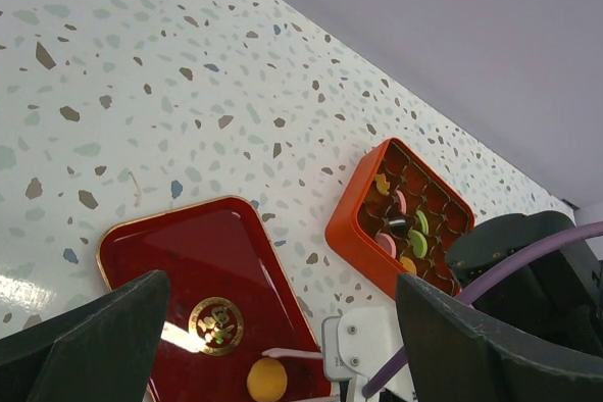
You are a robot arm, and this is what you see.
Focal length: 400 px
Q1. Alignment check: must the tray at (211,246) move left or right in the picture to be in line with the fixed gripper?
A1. right

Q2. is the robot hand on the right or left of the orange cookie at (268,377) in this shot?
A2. right

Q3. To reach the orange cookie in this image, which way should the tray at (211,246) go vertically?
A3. down

